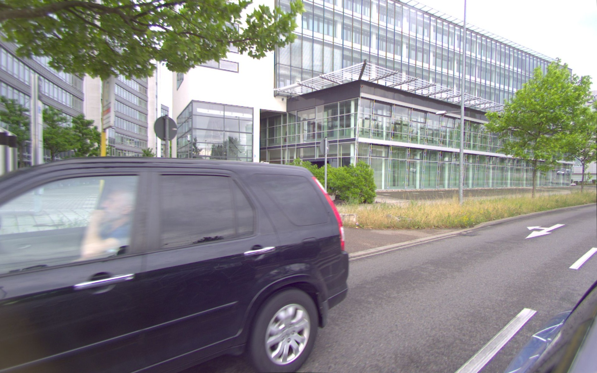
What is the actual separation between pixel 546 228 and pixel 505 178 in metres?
36.3

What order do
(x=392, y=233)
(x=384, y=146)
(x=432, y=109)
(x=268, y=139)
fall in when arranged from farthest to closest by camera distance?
(x=268, y=139), (x=432, y=109), (x=384, y=146), (x=392, y=233)

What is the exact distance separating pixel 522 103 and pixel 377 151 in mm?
11353

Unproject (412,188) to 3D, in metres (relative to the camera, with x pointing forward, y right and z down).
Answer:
(29.87, 11.37, 0.54)

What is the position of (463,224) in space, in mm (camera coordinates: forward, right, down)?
(11022, 6046, 1431)

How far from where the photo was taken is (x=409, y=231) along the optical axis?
9.67 m

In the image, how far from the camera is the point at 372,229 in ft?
32.0

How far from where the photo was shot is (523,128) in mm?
22045

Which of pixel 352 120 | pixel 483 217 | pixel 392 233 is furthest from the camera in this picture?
pixel 352 120

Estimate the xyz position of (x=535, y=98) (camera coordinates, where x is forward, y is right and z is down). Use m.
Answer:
(21.37, 16.69, -5.64)

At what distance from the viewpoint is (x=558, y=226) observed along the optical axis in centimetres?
1112

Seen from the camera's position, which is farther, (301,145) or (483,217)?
(301,145)

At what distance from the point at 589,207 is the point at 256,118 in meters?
25.5

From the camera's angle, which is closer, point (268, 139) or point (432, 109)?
point (432, 109)

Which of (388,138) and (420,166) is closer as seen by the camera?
(388,138)

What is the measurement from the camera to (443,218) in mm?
11185

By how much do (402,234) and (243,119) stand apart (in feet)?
75.1

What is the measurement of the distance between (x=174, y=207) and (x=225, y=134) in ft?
97.3

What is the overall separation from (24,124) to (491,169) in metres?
50.0

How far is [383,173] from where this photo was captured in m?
28.3

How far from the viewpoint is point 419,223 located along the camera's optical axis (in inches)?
416

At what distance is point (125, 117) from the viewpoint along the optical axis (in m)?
72.7

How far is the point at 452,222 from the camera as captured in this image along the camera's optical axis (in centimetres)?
1106
